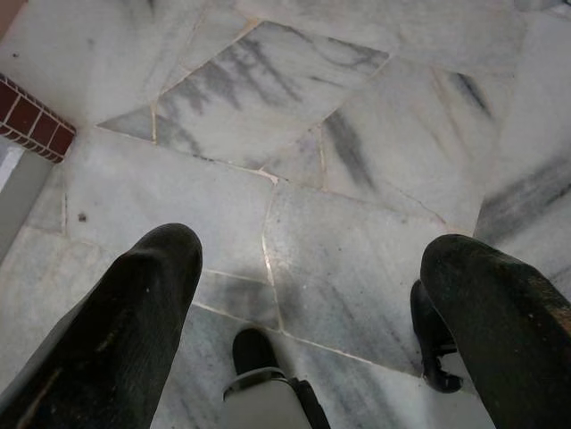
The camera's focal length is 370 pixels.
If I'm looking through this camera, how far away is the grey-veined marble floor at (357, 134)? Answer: 700 mm
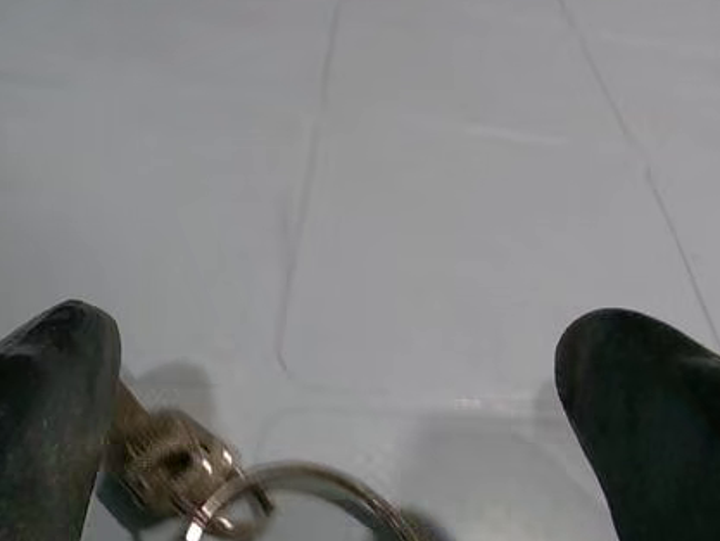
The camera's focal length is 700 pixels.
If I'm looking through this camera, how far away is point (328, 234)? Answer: 180 mm
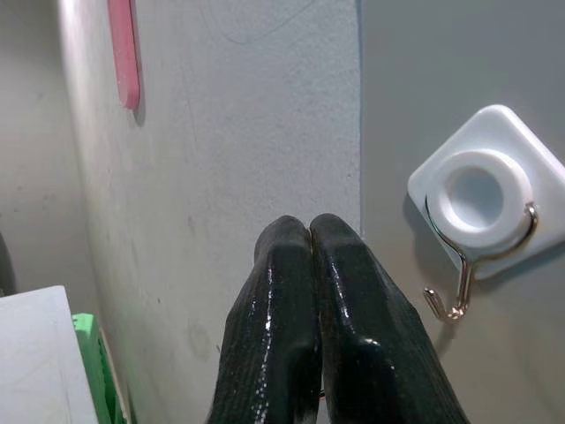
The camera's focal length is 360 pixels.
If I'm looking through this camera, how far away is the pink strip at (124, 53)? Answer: 453 mm
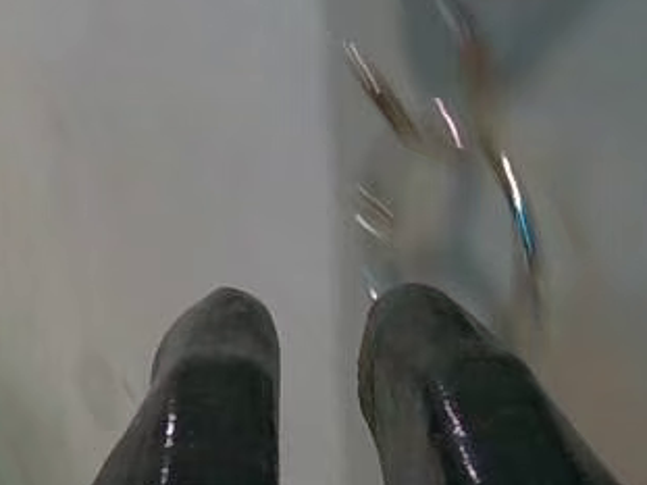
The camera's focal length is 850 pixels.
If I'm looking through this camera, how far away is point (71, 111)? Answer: 392 mm
